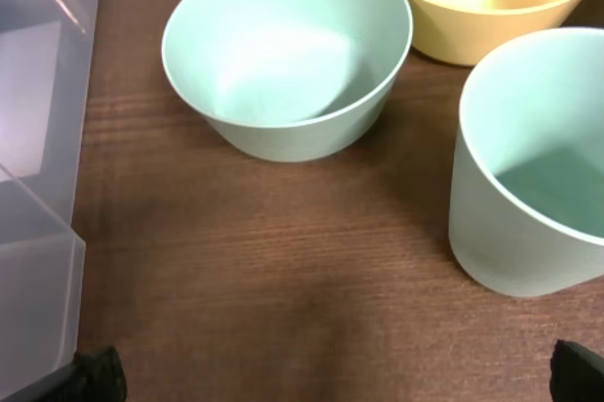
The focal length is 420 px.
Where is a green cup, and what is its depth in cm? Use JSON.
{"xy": [600, 175], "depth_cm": 16.6}
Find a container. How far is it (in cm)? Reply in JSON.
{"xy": [9, 294], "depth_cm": 16.8}
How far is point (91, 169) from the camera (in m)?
0.232
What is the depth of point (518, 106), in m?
0.157
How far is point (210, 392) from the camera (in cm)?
17.5
